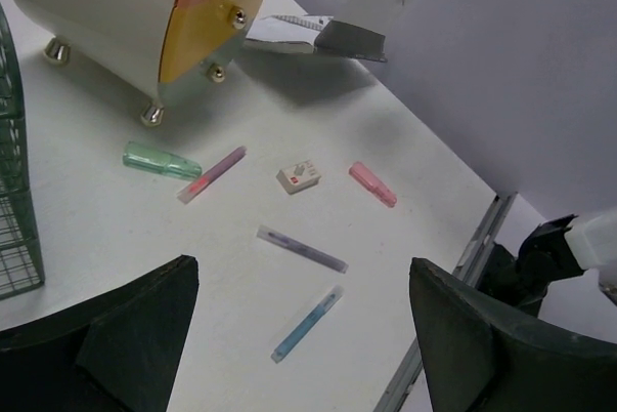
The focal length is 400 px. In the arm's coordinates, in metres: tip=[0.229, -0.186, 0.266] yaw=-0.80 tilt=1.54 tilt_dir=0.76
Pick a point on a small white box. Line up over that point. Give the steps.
Small white box: pixel (299, 176)
Going straight down, the gripper lands at: (168, 409)
Error right in the image ≈ 0.100 m
Error up in the image ≈ 0.290 m
Image right, in the arm's axes = (cos(yaw), sin(yaw)) = (cos(-0.80), sin(-0.80)) = (0.697, -0.717)
Image up, in the arm's axes = (-sin(yaw), cos(yaw)) = (0.717, 0.697)
Move = error right × image right + error up × image up = 0.100 × (0.697, -0.717) + 0.290 × (0.717, 0.697) = (0.278, 0.130) m
New position = tip + move = (0.229, -0.186) + (0.278, 0.130) = (0.507, -0.056) m
Length of the move = √(0.278² + 0.130²) = 0.307 m
Lined up already (within 0.02 m)? 0.307 ≥ 0.02, so no
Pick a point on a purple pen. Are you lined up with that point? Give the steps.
Purple pen: pixel (185, 196)
Going straight down, the gripper lands at: (168, 409)
Error right in the image ≈ -0.030 m, after correcting for the viewing angle (in raw pixels, the point is right of the landing spot)
Error up in the image ≈ 0.216 m
Image right, in the arm's axes = (cos(yaw), sin(yaw)) = (cos(-0.80), sin(-0.80)) = (0.697, -0.717)
Image up, in the arm's axes = (-sin(yaw), cos(yaw)) = (0.717, 0.697)
Move = error right × image right + error up × image up = -0.030 × (0.697, -0.717) + 0.216 × (0.717, 0.697) = (0.134, 0.172) m
New position = tip + move = (0.229, -0.186) + (0.134, 0.172) = (0.363, -0.014) m
Length of the move = √(0.134² + 0.172²) = 0.218 m
Lined up (within 0.02 m)? 0.218 ≥ 0.02, so no
